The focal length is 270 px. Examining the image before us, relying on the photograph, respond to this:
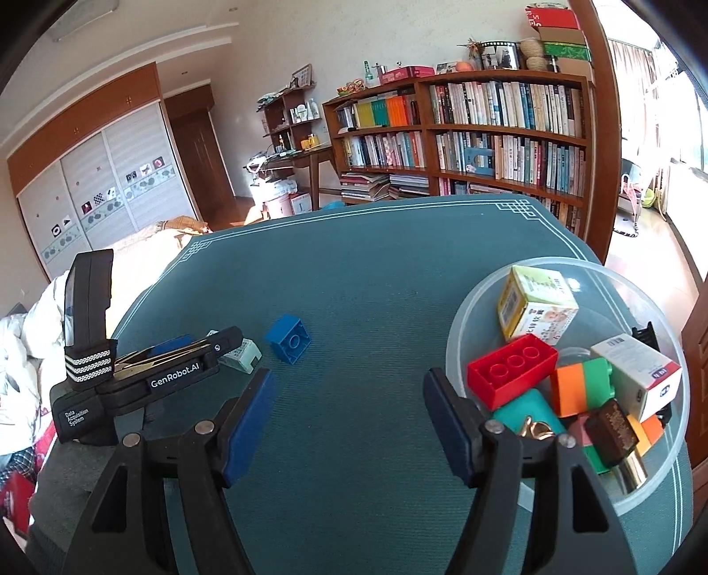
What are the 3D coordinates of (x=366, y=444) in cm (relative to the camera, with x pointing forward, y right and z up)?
(16.7, 1.2, -9.6)

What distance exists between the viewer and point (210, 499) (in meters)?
0.046

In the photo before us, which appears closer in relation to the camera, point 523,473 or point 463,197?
point 523,473

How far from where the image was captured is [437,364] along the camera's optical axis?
203mm

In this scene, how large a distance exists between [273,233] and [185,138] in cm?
480.6

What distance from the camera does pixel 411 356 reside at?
0.704 ft

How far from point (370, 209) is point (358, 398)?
1.214 feet

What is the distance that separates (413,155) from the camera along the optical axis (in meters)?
1.333

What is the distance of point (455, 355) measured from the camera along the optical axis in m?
0.162

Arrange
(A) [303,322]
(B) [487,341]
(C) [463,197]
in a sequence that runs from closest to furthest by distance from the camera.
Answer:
1. (B) [487,341]
2. (A) [303,322]
3. (C) [463,197]

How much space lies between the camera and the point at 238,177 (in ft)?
12.974

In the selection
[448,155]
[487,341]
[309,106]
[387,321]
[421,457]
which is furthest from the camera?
[309,106]

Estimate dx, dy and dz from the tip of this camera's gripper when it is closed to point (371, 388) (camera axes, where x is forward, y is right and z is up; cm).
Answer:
(7.2, 1.6, -2.9)

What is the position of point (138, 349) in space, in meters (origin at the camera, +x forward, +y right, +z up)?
(0.303, -0.301, -0.068)

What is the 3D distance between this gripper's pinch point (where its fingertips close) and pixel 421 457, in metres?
0.081

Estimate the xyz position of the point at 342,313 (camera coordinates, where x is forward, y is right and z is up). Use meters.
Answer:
(0.273, -0.006, -0.011)

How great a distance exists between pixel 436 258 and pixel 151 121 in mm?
3641

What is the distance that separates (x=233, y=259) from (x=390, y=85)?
1.282 meters

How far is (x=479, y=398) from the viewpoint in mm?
154

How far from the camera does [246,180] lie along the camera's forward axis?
373.6 centimetres

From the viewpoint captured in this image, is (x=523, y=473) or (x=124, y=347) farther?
(x=124, y=347)

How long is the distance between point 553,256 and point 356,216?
322 mm

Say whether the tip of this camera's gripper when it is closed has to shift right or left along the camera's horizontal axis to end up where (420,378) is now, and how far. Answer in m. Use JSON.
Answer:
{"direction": "right", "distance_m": 0.054}

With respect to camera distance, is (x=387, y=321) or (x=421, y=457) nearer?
(x=421, y=457)

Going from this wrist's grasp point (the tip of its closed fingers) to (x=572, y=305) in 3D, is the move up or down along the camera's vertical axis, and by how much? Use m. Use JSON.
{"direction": "up", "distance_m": 0.035}

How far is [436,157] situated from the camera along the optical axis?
3.966ft

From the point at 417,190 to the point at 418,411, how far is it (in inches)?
56.73
